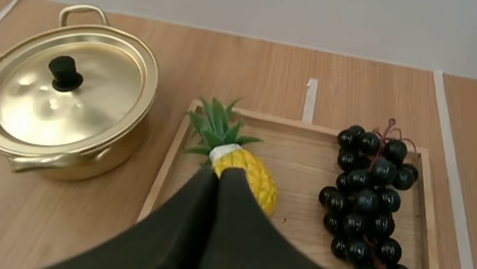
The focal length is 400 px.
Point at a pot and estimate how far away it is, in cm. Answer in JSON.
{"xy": [64, 99], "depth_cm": 36.2}
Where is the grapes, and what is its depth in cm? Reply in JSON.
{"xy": [371, 213], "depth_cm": 33.0}
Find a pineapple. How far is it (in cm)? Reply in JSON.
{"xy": [235, 159], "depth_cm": 34.6}
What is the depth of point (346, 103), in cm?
48.3
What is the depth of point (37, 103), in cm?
35.9
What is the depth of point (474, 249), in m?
0.37
